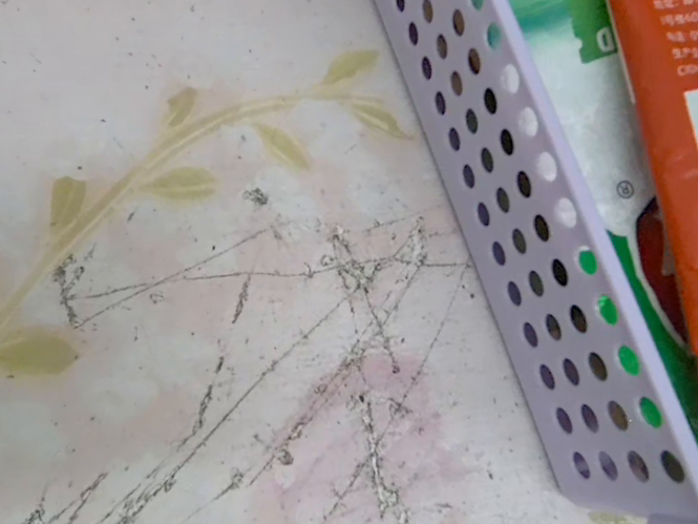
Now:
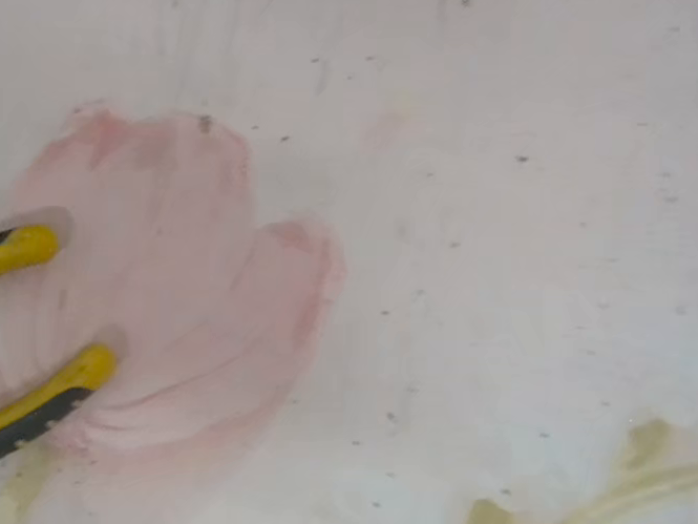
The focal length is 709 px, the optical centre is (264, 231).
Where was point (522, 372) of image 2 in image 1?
[77, 81]
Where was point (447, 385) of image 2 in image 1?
[18, 105]
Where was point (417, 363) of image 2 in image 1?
out of view
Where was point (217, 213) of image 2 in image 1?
out of view
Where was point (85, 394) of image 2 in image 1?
out of view
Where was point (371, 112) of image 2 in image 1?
out of view
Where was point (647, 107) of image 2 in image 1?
out of view
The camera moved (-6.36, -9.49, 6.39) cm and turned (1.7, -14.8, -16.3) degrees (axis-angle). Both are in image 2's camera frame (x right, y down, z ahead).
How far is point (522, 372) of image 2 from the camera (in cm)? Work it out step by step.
Match in image 1: (77, 81)
Lens distortion: small, but non-square pixels can throw off triangulation
Depth: about 22.0 cm
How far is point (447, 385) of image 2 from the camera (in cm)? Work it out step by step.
Match in image 1: (18, 105)
Lens distortion: small, but non-square pixels can throw off triangulation
Depth: about 21.8 cm
